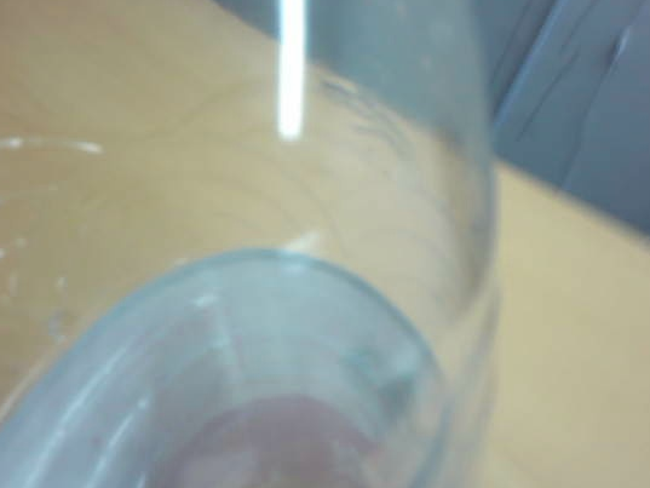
[request] what is distance of the point at column 626, row 151 to the camera
[inches] Round it.
[reply] 65 inches.
[request] Which is further off, the point at column 628, row 302 or the point at column 529, row 211?
[reply] The point at column 529, row 211.
[request] What's the straight distance from the point at column 632, row 124 over to the point at column 628, row 302 in inches? Round it.
[reply] 53 inches.
[request] How far from the camera would you say the point at column 645, row 422 is in inches? Round it.
[reply] 15 inches.
[request] Of the point at column 623, row 455 and the point at column 632, row 124, is the latter farther from the camera?
[reply] Yes.
[request] the point at column 531, row 75 further than 40 inches from cam
[reply] Yes.
